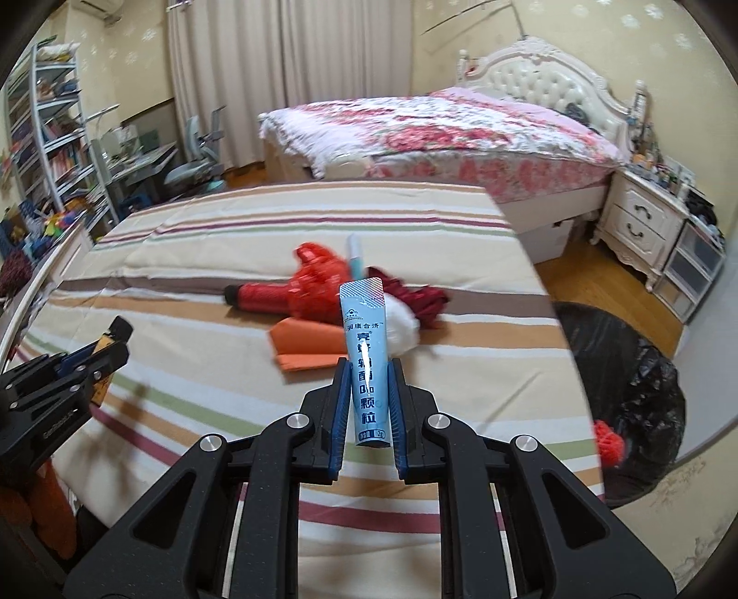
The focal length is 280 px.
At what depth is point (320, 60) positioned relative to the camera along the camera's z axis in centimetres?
201.7

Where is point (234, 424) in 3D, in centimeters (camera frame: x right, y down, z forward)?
(-8.9, 8.3, 15.8)

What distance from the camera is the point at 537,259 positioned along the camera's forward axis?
123.0 centimetres

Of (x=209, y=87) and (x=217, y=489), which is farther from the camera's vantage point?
(x=209, y=87)

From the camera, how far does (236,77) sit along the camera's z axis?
5.970 feet

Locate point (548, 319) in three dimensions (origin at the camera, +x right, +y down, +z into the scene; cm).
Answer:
(15.0, 1.9, 20.5)

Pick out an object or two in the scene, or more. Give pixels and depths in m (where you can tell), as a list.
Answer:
- black bin bag (641, 383)
- dark red cloth (429, 304): 0.193 m

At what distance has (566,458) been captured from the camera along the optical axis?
0.12 meters

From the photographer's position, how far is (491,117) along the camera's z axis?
112.6cm

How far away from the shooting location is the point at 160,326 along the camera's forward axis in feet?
0.72

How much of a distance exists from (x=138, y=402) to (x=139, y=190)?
2.47 metres

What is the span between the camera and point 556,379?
0.544 ft

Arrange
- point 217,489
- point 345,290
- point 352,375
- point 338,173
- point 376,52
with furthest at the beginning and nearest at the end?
1. point 376,52
2. point 338,173
3. point 345,290
4. point 352,375
5. point 217,489

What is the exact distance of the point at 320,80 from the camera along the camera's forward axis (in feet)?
7.12

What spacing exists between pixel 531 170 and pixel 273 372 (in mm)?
1028

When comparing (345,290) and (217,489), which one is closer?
(217,489)

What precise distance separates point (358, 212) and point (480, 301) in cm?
19.8

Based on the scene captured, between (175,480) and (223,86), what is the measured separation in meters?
2.97
